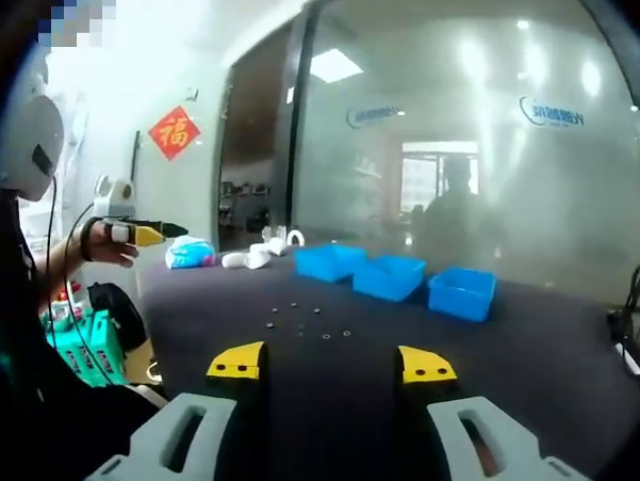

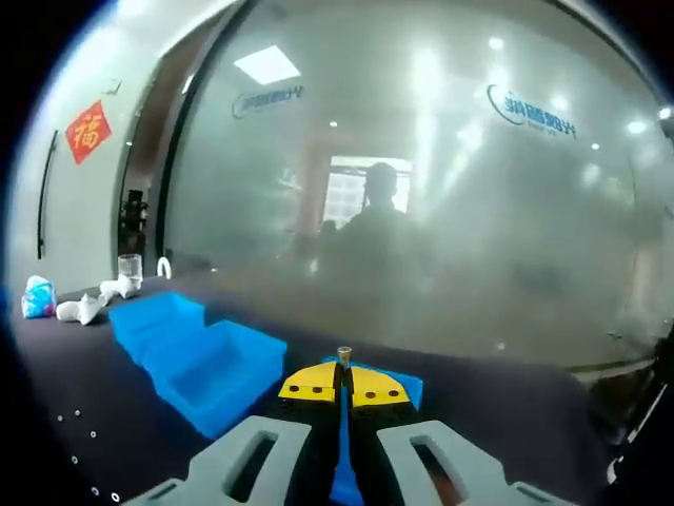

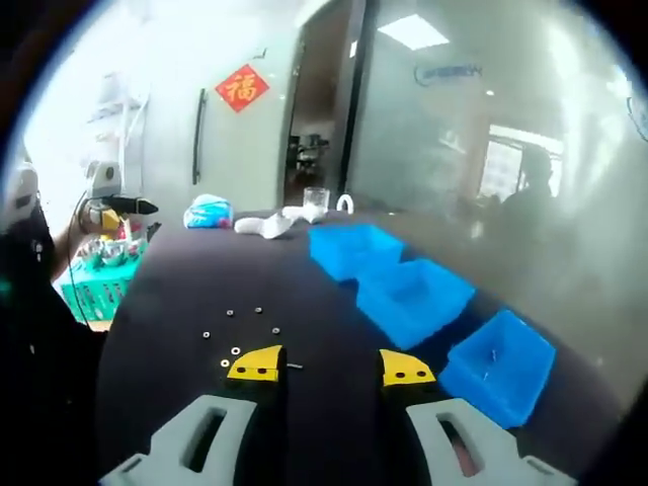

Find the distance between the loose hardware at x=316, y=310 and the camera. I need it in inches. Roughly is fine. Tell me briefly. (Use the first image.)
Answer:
Estimated at 14 inches.
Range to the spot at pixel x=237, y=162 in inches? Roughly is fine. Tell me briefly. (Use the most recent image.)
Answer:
I'd estimate 57 inches.
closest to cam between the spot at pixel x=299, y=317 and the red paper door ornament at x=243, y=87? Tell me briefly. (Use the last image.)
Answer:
The spot at pixel x=299, y=317 is the nearer one.
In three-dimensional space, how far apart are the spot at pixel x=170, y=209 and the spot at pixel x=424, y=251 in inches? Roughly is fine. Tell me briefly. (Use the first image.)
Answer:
Best guess: 65 inches.
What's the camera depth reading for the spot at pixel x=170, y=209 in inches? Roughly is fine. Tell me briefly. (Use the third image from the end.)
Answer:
About 56 inches from the camera.
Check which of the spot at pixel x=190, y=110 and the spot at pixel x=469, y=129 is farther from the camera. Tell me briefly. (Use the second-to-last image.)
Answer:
The more distant is the spot at pixel x=190, y=110.
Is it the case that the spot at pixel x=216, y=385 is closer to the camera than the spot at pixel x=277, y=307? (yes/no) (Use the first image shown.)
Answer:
Yes.
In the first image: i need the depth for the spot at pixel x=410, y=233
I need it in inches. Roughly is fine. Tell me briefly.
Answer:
Roughly 27 inches.
